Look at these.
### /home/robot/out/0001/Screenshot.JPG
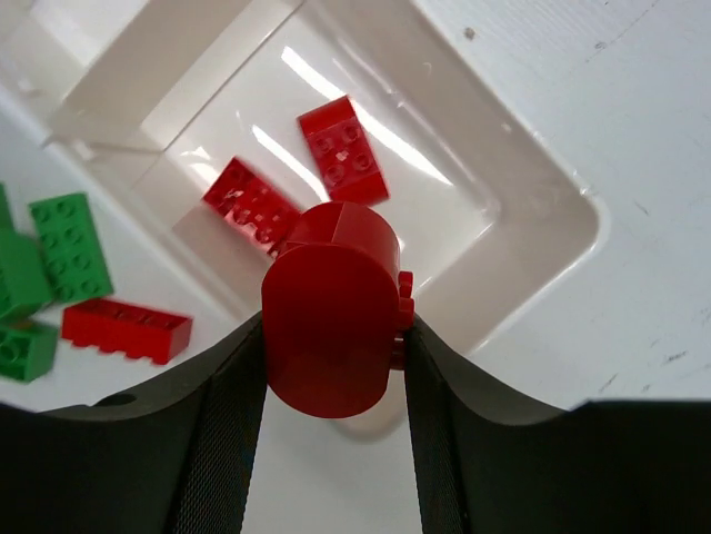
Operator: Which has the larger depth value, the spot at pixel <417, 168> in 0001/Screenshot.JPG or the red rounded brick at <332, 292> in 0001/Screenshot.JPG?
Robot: spot at pixel <417, 168> in 0001/Screenshot.JPG
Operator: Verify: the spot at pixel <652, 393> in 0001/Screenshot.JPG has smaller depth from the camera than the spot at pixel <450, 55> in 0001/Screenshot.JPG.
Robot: no
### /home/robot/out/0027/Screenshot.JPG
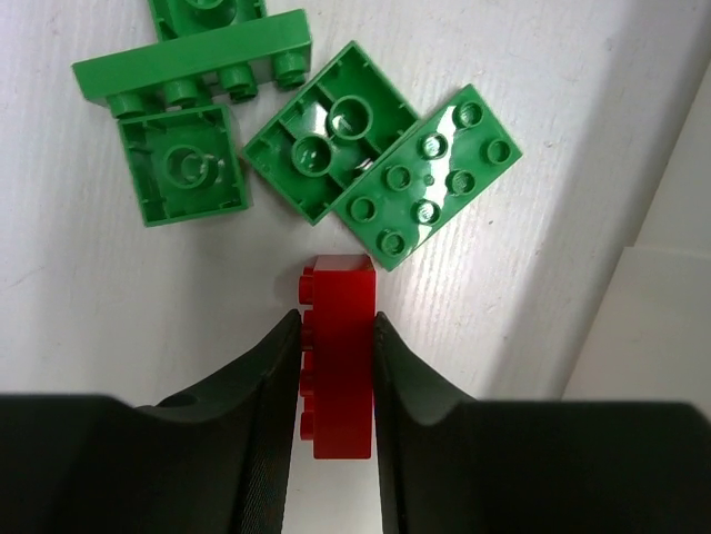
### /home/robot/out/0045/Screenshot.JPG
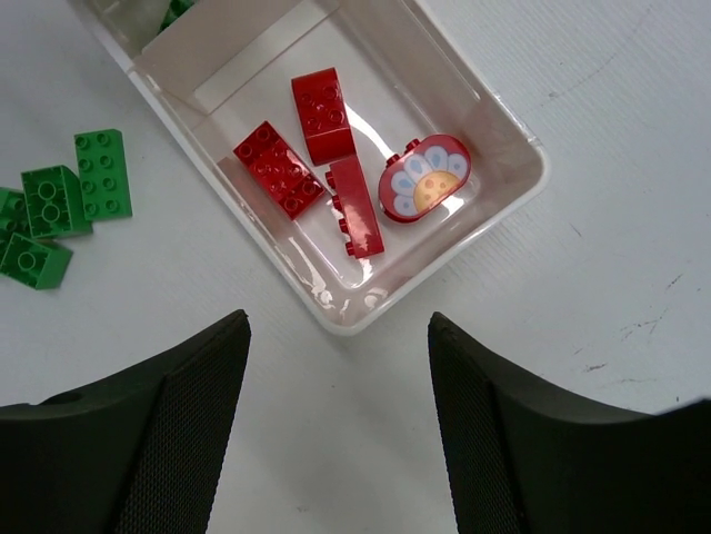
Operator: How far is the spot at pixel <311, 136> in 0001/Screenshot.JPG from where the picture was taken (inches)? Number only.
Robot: 9
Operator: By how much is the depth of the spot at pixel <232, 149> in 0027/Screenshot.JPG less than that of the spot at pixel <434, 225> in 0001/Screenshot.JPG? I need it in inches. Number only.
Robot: 5
